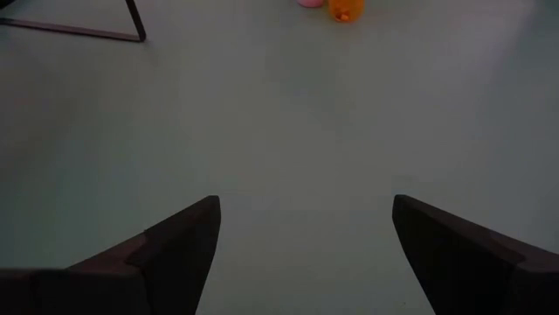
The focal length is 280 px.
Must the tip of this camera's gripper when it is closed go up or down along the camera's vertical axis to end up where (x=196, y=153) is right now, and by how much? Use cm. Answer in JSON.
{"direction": "up", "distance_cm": 2.4}

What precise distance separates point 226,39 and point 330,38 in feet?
0.376

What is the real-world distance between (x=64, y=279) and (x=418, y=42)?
353 mm

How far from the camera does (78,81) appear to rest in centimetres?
27.0

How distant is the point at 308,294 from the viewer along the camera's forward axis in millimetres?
159

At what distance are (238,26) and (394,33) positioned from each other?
0.586ft

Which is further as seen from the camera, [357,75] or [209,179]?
[357,75]

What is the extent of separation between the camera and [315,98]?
255 mm

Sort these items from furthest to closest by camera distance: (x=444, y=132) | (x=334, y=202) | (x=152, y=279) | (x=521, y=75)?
(x=521, y=75) → (x=444, y=132) → (x=334, y=202) → (x=152, y=279)

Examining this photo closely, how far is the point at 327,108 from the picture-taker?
0.815 ft

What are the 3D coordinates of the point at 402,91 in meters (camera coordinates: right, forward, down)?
(0.111, 0.260, -0.063)

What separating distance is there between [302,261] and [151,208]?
0.350 feet

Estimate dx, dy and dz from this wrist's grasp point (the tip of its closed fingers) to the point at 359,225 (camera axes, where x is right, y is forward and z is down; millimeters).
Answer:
(40, 74, 23)

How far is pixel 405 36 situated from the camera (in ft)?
1.028

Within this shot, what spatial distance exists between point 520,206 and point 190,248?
0.717 feet

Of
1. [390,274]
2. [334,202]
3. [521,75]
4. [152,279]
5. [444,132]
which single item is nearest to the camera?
[152,279]

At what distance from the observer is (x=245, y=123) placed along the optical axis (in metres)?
0.237

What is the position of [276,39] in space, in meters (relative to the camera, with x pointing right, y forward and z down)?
(-0.006, 0.311, -0.132)

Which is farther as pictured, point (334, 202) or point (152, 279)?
point (334, 202)

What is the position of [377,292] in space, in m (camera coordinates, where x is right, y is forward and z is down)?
(0.054, 0.159, 0.075)

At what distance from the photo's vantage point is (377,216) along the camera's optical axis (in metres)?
0.187

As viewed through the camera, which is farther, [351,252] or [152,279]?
[351,252]

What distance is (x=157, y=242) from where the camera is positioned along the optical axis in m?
0.069

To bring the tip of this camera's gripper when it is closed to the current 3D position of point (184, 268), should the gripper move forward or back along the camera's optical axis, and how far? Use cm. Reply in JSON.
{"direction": "back", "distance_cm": 3.2}

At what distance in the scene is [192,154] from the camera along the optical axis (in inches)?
8.58

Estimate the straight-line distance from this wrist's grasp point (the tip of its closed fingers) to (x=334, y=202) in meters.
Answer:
0.088
